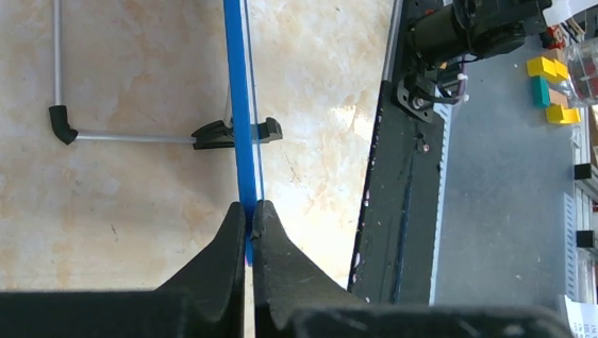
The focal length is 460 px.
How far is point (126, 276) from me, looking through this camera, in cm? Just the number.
30.0
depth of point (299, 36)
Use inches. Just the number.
17.8
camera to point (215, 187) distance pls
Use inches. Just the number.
14.1
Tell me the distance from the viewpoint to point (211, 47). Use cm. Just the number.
37.6
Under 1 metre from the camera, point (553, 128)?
yes
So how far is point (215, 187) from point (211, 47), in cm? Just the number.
11.8
